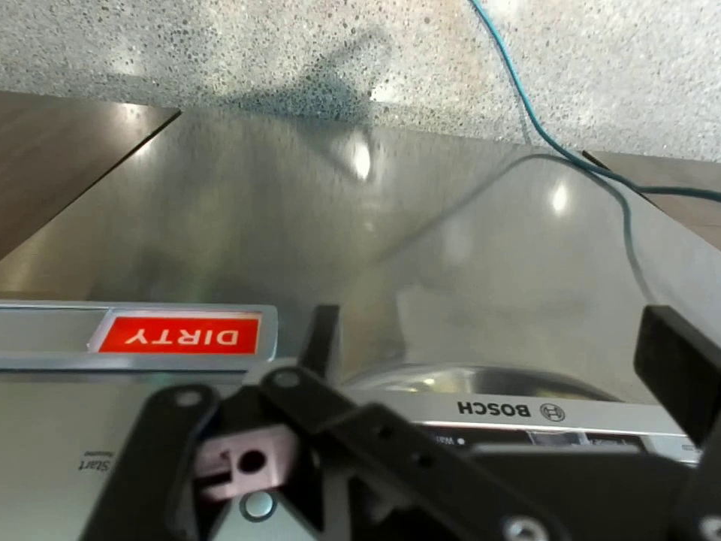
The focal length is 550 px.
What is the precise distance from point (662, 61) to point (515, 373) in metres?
0.796

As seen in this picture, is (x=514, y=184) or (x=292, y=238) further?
(x=514, y=184)

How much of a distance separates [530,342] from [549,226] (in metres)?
0.228

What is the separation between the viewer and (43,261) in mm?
363

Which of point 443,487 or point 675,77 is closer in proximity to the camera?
point 443,487

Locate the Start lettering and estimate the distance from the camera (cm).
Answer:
(96, 460), 21.7 cm

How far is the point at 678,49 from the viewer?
865 mm

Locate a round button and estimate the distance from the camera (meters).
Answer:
(259, 506), 0.204 meters

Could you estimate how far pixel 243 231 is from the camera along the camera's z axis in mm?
444

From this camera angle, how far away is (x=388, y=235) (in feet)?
1.551

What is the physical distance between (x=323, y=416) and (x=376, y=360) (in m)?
0.210

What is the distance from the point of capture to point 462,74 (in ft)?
2.859

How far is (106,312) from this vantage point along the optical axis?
30.6 cm

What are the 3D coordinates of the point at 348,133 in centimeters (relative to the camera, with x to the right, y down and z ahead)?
(-1.8, -20.2, 81.3)

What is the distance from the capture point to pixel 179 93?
2.860 ft

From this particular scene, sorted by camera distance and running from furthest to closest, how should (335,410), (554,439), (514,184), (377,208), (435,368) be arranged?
(514,184) → (377,208) → (435,368) → (554,439) → (335,410)

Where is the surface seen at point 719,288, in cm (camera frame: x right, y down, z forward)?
(29.9, 1.5, 44.9)

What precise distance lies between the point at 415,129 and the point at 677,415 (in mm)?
820

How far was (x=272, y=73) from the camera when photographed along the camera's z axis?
2.829 ft
